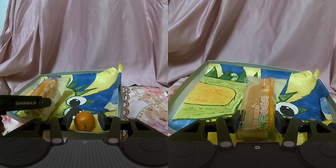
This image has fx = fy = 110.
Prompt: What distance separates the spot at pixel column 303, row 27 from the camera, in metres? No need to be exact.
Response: 0.33 m.

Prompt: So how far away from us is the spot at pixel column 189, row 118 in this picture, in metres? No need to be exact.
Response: 0.17 m.

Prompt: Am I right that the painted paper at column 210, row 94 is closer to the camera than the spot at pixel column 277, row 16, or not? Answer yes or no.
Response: Yes.

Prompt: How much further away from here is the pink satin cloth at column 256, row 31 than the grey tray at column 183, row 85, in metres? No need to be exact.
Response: 0.17 m.

